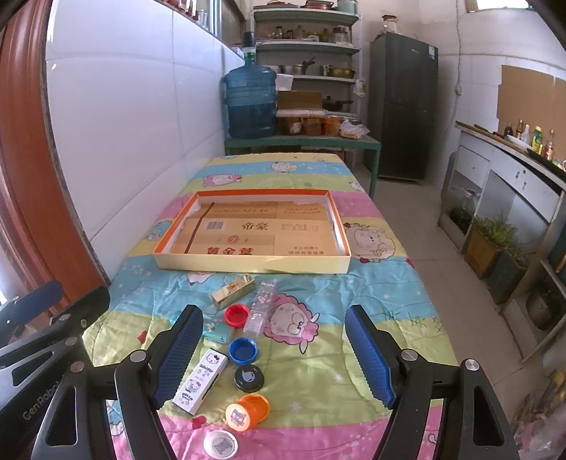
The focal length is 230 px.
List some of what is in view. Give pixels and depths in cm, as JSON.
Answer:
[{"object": "cartoon-print cloth", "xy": [356, 297], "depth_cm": 29.6}]

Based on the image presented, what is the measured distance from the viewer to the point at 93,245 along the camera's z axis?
283 mm

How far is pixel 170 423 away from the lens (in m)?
0.150

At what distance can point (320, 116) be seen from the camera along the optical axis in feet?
3.665

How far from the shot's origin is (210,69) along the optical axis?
0.795m

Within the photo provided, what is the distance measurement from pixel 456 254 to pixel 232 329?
1.471 metres

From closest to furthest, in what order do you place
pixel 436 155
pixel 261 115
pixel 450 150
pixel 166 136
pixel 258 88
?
pixel 166 136 → pixel 258 88 → pixel 261 115 → pixel 450 150 → pixel 436 155

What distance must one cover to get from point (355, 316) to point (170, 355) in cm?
8.1

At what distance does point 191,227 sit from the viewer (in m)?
0.427

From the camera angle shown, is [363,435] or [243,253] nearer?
[363,435]

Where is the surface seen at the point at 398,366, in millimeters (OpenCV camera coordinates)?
(42, 47, 65)

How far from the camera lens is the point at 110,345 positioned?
8.40 inches

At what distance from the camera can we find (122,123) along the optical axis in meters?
0.336

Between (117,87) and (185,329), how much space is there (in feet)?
1.520

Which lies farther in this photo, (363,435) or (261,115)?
(261,115)

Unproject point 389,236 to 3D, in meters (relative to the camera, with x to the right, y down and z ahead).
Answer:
(0.205, 0.010, 0.418)

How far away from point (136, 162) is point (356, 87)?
206.8 centimetres

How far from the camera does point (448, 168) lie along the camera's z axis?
57.38 inches
